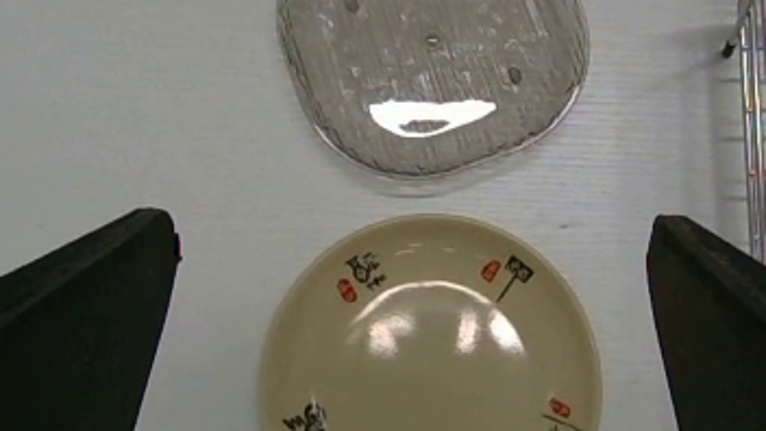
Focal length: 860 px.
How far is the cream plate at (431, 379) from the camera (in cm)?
38.8
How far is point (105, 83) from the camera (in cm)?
42.7
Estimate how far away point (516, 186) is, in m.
0.416
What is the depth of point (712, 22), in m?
0.438
